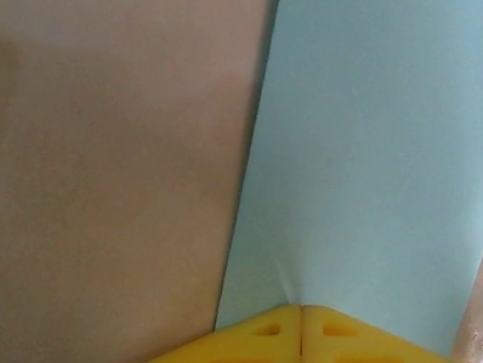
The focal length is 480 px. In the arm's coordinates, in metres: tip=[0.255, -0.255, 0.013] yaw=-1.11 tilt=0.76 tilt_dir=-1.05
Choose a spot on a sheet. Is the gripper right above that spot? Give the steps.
Sheet: pixel (402, 103)
Spot straight below the gripper: (293, 324)
Offset right in the picture ≈ 0.028 m
Offset up in the picture ≈ 0.041 m
Picture right, in the arm's axes = (cos(yaw), sin(yaw)) = (cos(-1.11), sin(-1.11)) = (0.445, -0.896)
Picture up, in the arm's axes = (-sin(yaw), cos(yaw)) = (0.896, 0.445)
Move = offset right × picture right + offset up × picture up = 0.028 × (0.445, -0.896) + 0.041 × (0.896, 0.445) = (0.049, -0.007) m
Target = tip + move = (0.255, -0.255) + (0.049, -0.007) = (0.304, -0.262) m
Distance to move = √(0.049² + (-0.007)²) = 0.049 m
Lined up (within 0.02 m)? 0.049 ≥ 0.02, so no
